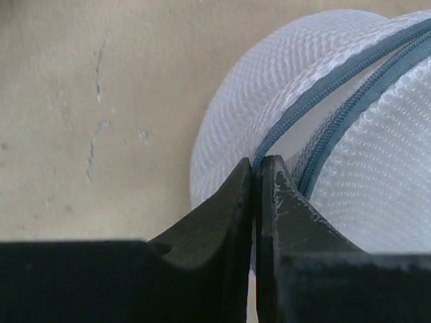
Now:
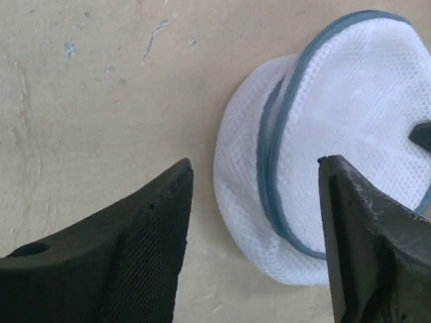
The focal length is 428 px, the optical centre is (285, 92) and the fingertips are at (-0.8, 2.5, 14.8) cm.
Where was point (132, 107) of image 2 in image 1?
[87, 234]
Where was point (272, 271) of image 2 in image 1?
out of view
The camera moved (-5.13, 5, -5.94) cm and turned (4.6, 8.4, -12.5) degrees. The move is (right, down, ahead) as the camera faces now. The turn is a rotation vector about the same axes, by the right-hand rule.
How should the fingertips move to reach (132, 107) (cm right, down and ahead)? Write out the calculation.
Match in image 1: (87, 234)
Lens distortion: small
Corrected for the turn = (87, 234) rotated by (-4.6, -8.4, 12.5) degrees = (-37, 228)
Shift in x = -37 - 132 = -169 px
Pixels from centre = -37 - 285 = -322 px
Depth = (focal length * move right - pixels from centre * move ahead) / shift = (428 * (-5.13) - (-322) * (-5.94)) / (-169) = (-2195.64 - 1912.68) / (-169) = -4108.32 / (-169) = 24.3 cm
Right of the camera = (x - centre x) * depth / focal length = (132 - 285) * 24.3 / 428 = -8.7 cm
Down from the camera = (y - centre y) * depth / focal length = (107 - 92) * 24.3 / 428 = 0.9 cm
From the fingertips = (right, down, depth) - fingertips = (-8.7, 0.9, 24.3) - (-0.8, 2.5, 14.8) = (-7.9, -1.6, 9.5) cm
Between the fingers? no
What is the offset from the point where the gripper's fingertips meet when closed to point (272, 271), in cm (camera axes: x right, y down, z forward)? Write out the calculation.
Match in image 1: out of view, so can't triangulate
Depth: about 25.8 cm
Right of the camera = (x - centre x) * depth / focal length = (272 - 285) * 25.8 / 428 = -0.8 cm
Down from the camera = (y - centre y) * depth / focal length = (271 - 92) * 25.8 / 428 = 10.8 cm
From the fingertips = (right, down, depth) - fingertips = (-0.8, 10.8, 25.8) - (-0.8, 2.5, 14.8) = (0.0, 8.3, 11.0) cm
Between the fingers? no
